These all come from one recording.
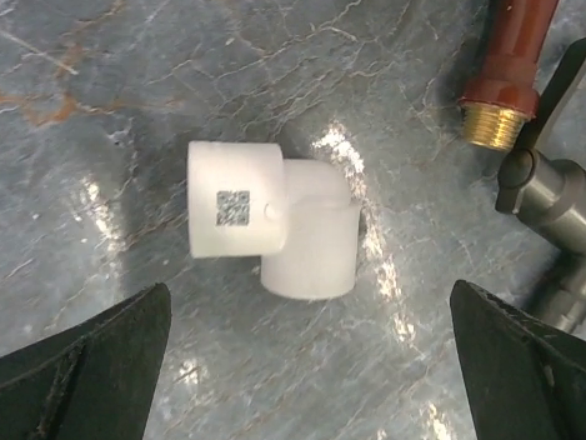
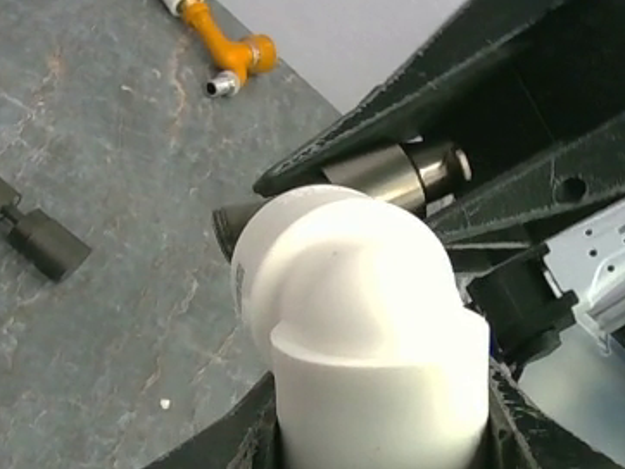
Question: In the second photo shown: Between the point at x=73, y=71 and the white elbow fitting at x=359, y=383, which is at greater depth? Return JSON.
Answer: {"estimate": "point at x=73, y=71"}

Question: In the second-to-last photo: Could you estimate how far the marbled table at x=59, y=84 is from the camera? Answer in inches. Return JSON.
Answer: {"estimate_in": 6.6}

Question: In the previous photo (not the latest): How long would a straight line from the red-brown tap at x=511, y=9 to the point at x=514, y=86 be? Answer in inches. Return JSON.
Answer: {"estimate_in": 1.0}

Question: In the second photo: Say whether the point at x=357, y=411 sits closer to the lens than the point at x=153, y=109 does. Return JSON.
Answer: {"estimate": true}

